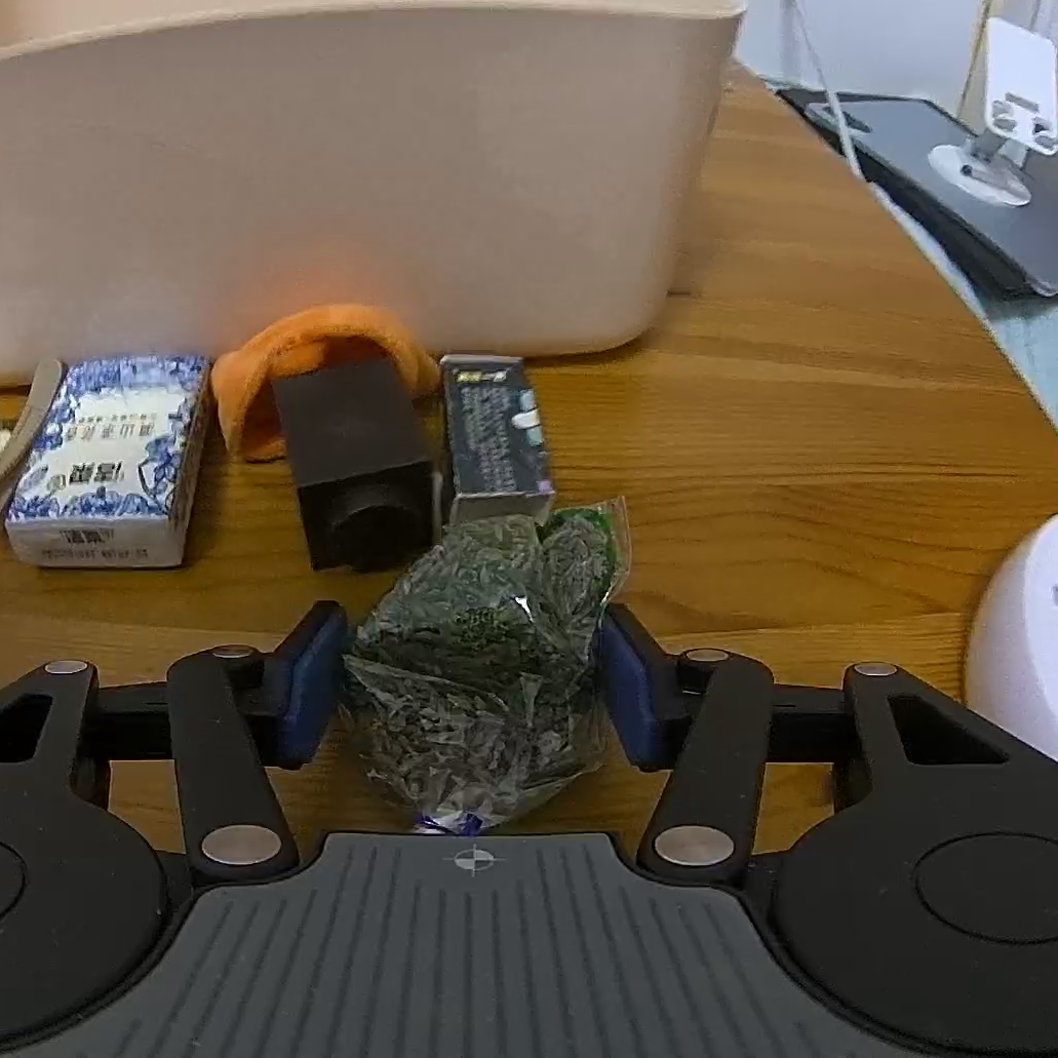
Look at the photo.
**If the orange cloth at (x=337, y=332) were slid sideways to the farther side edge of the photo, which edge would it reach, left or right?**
right

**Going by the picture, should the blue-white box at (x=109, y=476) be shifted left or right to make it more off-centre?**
left

